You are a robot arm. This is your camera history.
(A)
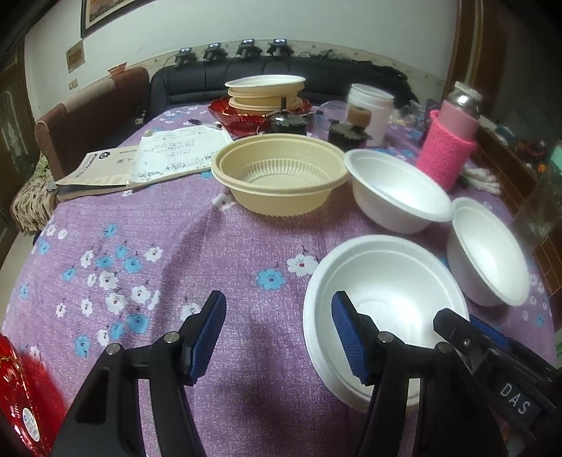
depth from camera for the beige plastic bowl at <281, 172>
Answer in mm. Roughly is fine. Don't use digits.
Two hundred seventy-four millimetres.
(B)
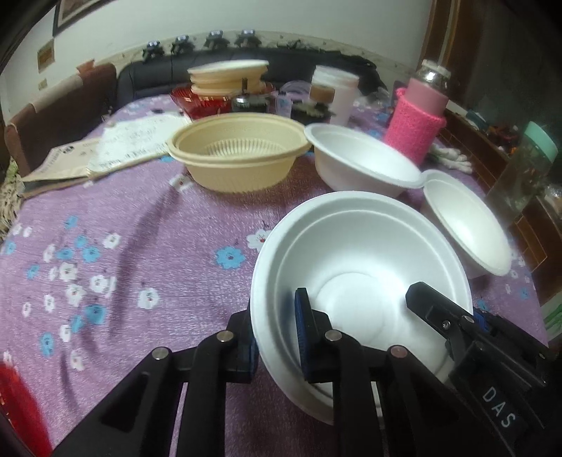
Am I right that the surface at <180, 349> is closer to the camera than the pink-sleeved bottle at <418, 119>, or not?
Yes.
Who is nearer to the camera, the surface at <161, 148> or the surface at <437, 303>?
The surface at <437, 303>.
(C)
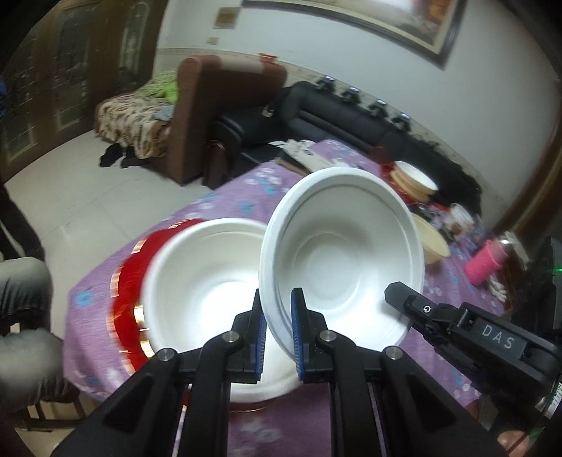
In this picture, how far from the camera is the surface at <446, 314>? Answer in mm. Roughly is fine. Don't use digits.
Ninety-nine millimetres.
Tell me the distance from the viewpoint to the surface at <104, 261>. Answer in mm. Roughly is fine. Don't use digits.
One hundred ninety-nine millimetres.
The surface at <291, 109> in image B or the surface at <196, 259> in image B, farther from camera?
The surface at <291, 109> in image B.
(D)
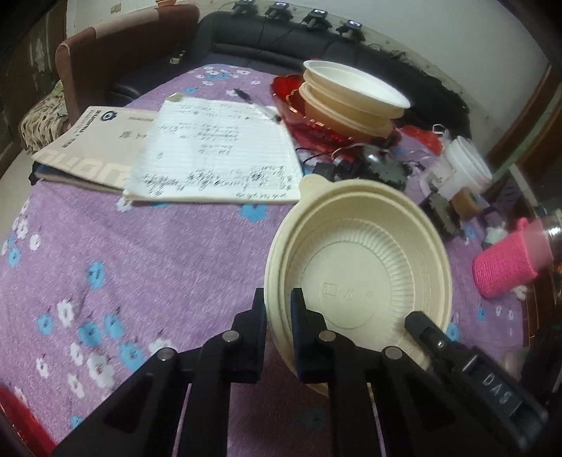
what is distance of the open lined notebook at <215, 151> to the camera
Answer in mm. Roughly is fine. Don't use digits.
Two hundred ten millimetres.
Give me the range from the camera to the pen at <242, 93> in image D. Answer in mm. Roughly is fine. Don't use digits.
Two hundred eighty-nine millimetres.
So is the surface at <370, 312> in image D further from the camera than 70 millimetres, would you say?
Yes.
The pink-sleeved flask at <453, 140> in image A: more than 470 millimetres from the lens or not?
No.
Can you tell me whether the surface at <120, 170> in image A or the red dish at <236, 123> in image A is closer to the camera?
The surface at <120, 170> in image A.
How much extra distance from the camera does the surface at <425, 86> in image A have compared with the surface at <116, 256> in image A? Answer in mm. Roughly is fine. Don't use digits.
Eight hundred ninety-four millimetres.
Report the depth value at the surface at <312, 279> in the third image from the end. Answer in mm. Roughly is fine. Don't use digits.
One hundred thirty-three millimetres.
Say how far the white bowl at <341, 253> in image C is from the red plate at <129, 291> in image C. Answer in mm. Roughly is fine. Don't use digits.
One hundred ninety-one millimetres.
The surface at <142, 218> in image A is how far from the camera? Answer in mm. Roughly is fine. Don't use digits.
Two hundred eighteen millimetres.
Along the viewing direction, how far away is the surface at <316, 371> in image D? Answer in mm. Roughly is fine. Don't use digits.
Sixty-four millimetres.
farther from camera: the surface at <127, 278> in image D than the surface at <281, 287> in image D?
Yes.
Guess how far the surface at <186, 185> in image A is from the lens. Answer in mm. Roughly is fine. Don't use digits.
Two hundred sixty millimetres.
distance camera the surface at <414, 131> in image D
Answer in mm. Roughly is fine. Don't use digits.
Seven hundred forty-seven millimetres.
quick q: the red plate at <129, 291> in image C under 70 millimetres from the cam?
No.
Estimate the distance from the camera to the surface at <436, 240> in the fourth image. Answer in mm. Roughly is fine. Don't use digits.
One hundred thirty-five millimetres.
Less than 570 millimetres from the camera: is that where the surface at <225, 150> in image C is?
No.
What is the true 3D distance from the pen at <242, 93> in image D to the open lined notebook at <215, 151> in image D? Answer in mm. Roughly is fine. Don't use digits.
One hundred fifty-nine millimetres.
